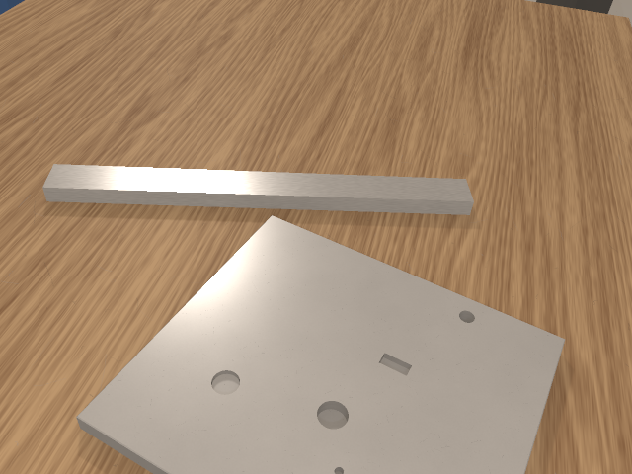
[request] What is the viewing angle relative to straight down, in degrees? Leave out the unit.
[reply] 48
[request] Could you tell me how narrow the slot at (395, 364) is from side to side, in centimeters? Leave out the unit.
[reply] 0.7
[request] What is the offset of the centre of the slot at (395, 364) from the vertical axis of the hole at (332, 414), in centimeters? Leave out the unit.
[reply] 4.5
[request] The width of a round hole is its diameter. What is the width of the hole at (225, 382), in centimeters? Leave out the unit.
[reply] 1.4
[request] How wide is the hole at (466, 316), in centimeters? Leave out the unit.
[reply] 0.9
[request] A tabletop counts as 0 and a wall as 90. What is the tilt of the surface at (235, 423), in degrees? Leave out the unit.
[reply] 0
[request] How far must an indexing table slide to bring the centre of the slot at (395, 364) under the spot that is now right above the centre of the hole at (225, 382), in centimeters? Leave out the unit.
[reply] 8.6
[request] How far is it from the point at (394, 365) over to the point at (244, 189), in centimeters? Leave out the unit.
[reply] 16.1
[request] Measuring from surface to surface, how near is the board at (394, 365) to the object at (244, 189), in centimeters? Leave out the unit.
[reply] 1.9
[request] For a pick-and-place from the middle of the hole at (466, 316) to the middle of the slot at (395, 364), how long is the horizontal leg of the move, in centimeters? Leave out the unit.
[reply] 5.5
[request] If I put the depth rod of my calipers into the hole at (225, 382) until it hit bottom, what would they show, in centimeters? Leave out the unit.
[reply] 0.3
